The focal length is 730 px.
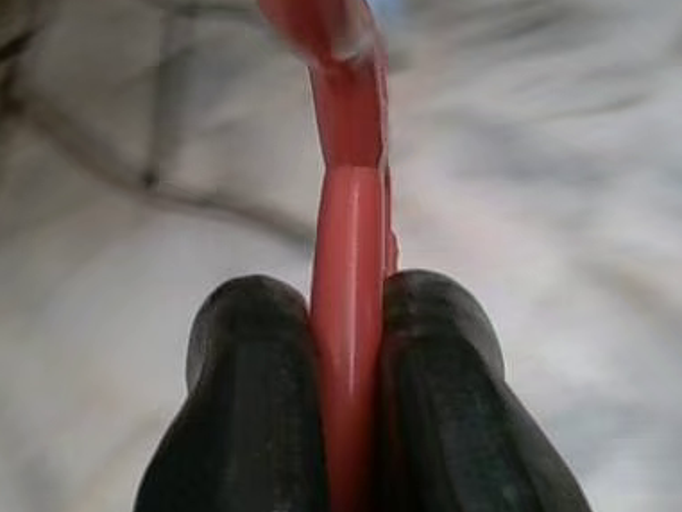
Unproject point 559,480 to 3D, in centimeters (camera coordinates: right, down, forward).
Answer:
(1.8, 1.9, 6.3)

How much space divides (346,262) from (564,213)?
918 mm

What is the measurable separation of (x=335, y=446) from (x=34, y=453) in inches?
33.10

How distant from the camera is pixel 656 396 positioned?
0.829m

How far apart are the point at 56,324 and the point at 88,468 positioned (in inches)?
8.26

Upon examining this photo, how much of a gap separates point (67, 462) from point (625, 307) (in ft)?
2.188

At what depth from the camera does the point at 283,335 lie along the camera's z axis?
0.073 metres

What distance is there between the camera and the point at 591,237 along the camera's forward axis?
3.062 feet

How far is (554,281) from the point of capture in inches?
35.42

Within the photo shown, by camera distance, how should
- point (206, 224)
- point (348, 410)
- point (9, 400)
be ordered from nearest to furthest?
point (348, 410) → point (9, 400) → point (206, 224)

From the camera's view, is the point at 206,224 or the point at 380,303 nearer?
the point at 380,303

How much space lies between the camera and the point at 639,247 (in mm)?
920

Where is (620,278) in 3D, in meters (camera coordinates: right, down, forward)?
(0.329, 0.027, 0.897)

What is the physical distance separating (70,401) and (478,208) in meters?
0.570

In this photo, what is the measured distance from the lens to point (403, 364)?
0.237 ft

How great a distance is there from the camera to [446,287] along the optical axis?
3.47 inches

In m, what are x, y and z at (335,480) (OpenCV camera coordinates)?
(-0.001, 0.023, 0.074)

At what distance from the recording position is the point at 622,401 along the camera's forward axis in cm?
82.5

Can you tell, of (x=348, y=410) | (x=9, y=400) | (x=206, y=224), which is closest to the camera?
(x=348, y=410)

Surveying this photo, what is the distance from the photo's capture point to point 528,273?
0.908m
